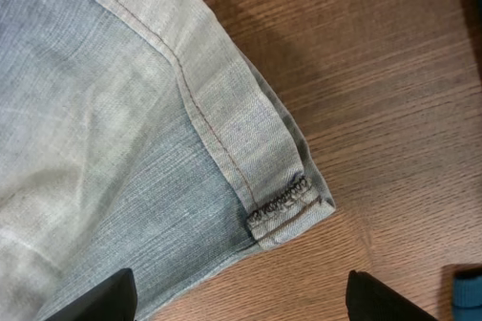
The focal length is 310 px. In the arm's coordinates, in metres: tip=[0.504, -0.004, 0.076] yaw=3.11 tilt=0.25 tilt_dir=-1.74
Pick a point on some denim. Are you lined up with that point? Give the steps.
Denim: at (129, 162)
Spot straight below the gripper: (243, 208)
Gap right in the image ≈ -0.064 m
Gap up in the image ≈ 0.025 m
Image right, in the arm's axes = (cos(yaw), sin(yaw)) = (cos(3.11), sin(3.11)) = (-1.000, 0.032)
Image up, in the arm's axes = (-sin(yaw), cos(yaw)) = (-0.032, -1.000)
Move = gap right × image right + gap up × image up = -0.064 × (-1.000, 0.032) + 0.025 × (-0.032, -1.000) = (0.063, -0.027) m
Goal = tip + move = (0.504, -0.004) + (0.063, -0.027) = (0.567, -0.031) m
Length of the move = √(0.063² + (-0.027)²) = 0.069 m
Lined up (within 0.02 m)? 0.069 ≥ 0.02, so no
